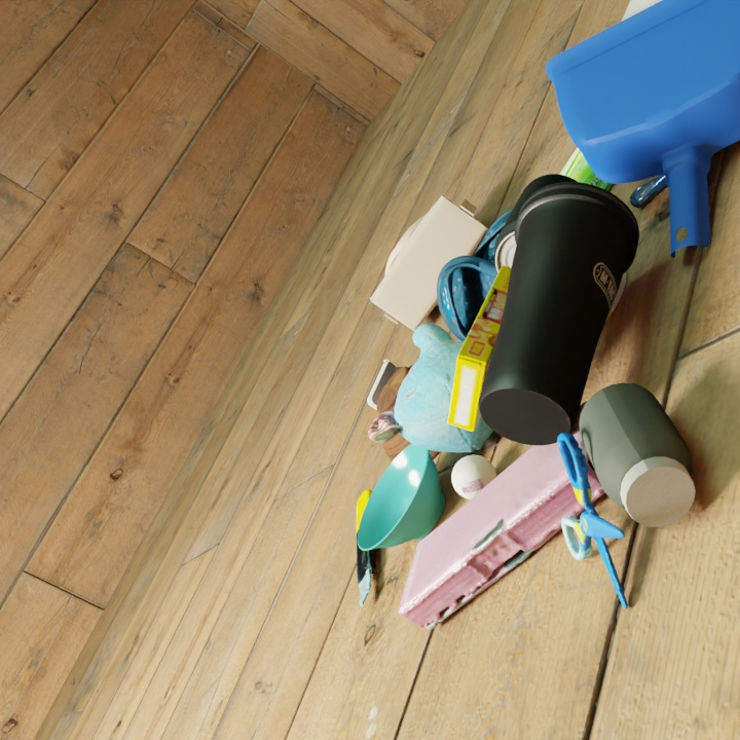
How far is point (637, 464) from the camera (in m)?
0.585
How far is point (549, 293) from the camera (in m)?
0.704
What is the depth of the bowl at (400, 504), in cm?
93.5
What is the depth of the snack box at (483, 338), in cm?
81.9
